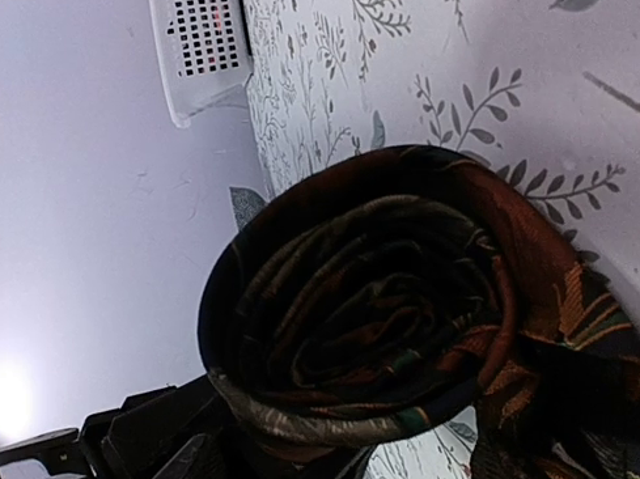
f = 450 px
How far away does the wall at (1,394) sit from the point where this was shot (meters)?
0.729 meters
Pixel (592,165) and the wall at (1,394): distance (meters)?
1.026 meters
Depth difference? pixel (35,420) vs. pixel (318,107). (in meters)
0.502 meters
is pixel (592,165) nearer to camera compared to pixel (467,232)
Yes
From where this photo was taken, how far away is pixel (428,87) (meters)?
0.123 meters
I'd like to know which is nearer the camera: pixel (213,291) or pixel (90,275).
Pixel (213,291)
